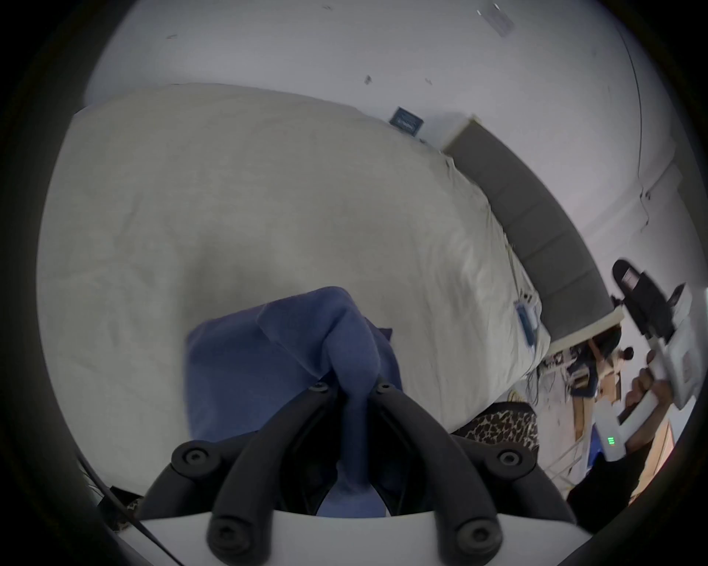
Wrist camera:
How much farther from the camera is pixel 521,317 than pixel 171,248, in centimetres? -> 32.4 cm
